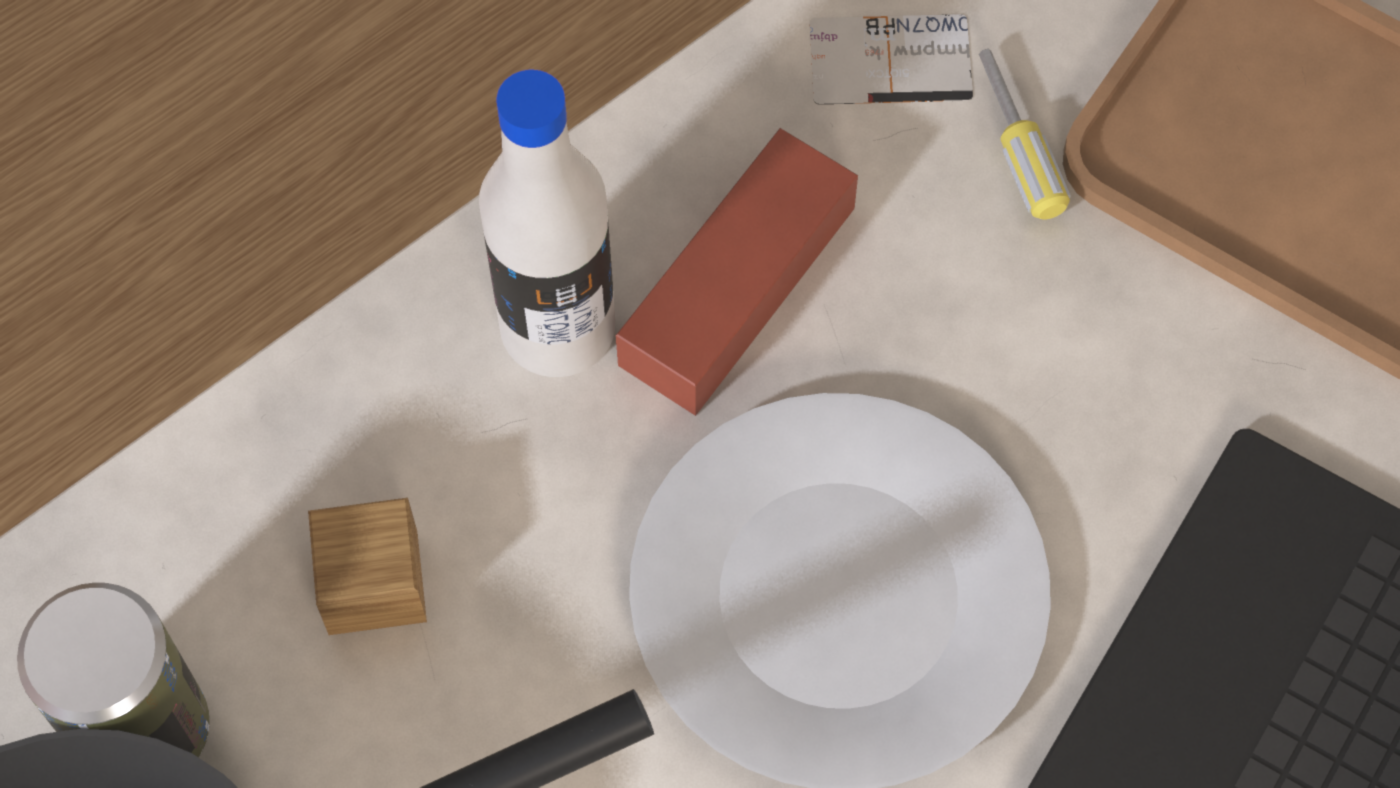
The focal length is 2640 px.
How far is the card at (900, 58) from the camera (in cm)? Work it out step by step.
Real size ≈ 8.6 cm
Edges: (812, 61), (969, 57)
Apparent size = √((969 − 812)² + (61 − 57)²) = 157 px
Distance = focal length × real size ÷ apparent size = 2640 × 8.6 ÷ 157 = 144.6 cm
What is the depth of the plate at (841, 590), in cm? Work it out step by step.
Real size ≈ 20.5 cm
Edges: (630, 590), (1049, 590)
Apparent size = 1049 − 630 = 419 px
Distance = focal length × real size ÷ apparent size = 2640 × 20.5 ÷ 419 = 129.2 cm
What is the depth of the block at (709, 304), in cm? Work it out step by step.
Real size ≈ 15.1 cm
Edges: (648, 385), (824, 155)
Apparent size = √((824 − 648)² + (385 − 155)²) = 290 px
Distance = focal length × real size ÷ apparent size = 2640 × 15.1 ÷ 290 = 137.5 cm
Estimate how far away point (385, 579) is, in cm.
126.4
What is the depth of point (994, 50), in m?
1.438
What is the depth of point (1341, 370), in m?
1.360
